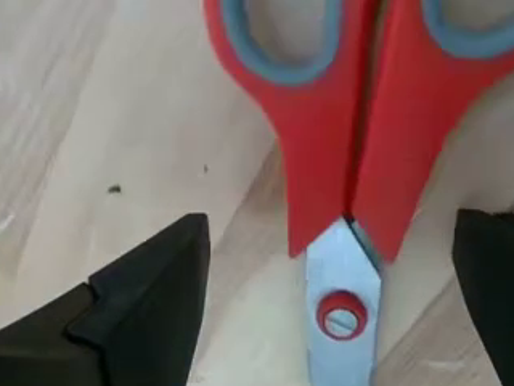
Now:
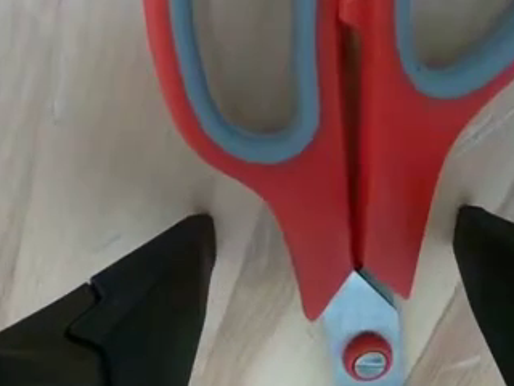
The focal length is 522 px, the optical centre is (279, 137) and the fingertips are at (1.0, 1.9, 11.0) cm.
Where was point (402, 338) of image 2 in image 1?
[381, 307]
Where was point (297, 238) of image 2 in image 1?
[296, 170]
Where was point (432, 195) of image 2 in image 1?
[435, 160]
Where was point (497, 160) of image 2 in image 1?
out of view
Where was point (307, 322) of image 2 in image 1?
[290, 259]
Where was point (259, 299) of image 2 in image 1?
[255, 230]
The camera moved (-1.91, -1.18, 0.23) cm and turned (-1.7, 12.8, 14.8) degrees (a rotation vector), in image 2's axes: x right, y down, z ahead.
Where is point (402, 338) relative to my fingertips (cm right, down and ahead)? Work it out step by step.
Same point in image 1: (381, 307)
Lens distortion: small
Without the rotation = (381, 307) rotated by (1.7, -12.8, -14.8) degrees = (301, 270)
Parallax in x = 301 − 402 = -101 px
Pixels from centre = 301 − 279 = 22 px
Depth = (focal length × move right − pixels from centre × move ahead) / parallax = (522 × (-1.91) − 22 × 0.23) / (-101) = (-997.02 − 5.06) / (-101) = -1002.08 / (-101) = 9.9 cm
Right of the camera = (x − centre x) × depth / focal length = (402 − 279) × 9.9 / 522 = 2.3 cm
Down from the camera = (y − centre y) × depth / focal length = (338 − 137) × 9.9 / 522 = 3.8 cm
From the fingertips = (right, down, depth) − fingertips = (2.3, 3.8, 9.9) − (1.0, 1.9, 11.0) = (1.3, 1.9, -1.1) cm
Would closing now pinch that exact spot? maybe
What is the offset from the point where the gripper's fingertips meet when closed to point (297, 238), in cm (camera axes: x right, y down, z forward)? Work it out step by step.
Same point in image 1: (296, 170)
Lens distortion: small
Without the rotation = (296, 170) rotated by (1.7, -12.8, -14.8) degrees = (186, 165)
Parallax in x = 186 − 297 = -111 px
Pixels from centre = 186 − 279 = -93 px
Depth = (focal length × move right − pixels from centre × move ahead) / parallax = (522 × (-1.91) − (-93) × 0.23) / (-111) = (-997.02 − (-21.39)) / (-111) = -975.63 / (-111) = 8.8 cm
Right of the camera = (x − centre x) × depth / focal length = (297 − 279) × 8.8 / 522 = 0.3 cm
Down from the camera = (y − centre y) × depth / focal length = (238 − 137) × 8.8 / 522 = 1.7 cm
From the fingertips = (right, down, depth) − fingertips = (0.3, 1.7, 8.8) − (1.0, 1.9, 11.0) = (-0.7, -0.2, -2.2) cm
Would closing now pinch that exact spot? yes
